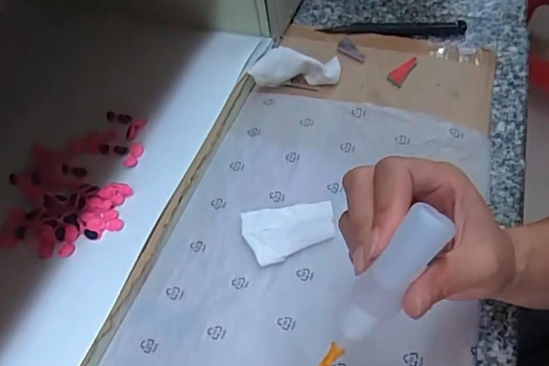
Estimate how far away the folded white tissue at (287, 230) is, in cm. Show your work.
Edges: (243, 238), (334, 223)
True size ≈ 6.8 cm
Size in pixels = √((334 - 243)² + (238 - 223)²) = 92 px
Focal length ≈ 470 px
Depth = focal length × true size / size in pixels = 470 × 6.8 / 92 = 34.7 cm
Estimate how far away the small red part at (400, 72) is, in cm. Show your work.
Edges: (415, 57), (395, 85)
True size ≈ 3.3 cm
Size in pixels = √((415 - 395)² + (85 - 57)²) = 34 px
Depth = focal length × true size / size in pixels = 470 × 3.3 / 34 = 45.6 cm
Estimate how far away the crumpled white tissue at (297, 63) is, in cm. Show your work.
Edges: (247, 71), (340, 68)
True size ≈ 8.4 cm
Size in pixels = √((340 - 247)² + (71 - 68)²) = 93 px
Depth = focal length × true size / size in pixels = 470 × 8.4 / 93 = 42.5 cm
